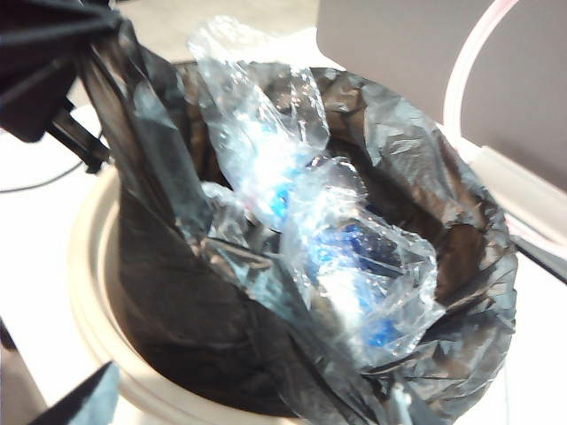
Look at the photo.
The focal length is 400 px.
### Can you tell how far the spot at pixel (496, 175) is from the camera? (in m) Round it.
0.65 meters

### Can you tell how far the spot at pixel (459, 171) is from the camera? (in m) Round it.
0.25 meters

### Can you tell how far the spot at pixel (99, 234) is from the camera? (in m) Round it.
0.22 meters

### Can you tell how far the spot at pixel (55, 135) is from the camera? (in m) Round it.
0.23 meters

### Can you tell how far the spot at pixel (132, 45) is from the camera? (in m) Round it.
0.17 meters

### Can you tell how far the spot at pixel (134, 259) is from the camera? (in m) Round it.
0.19 meters

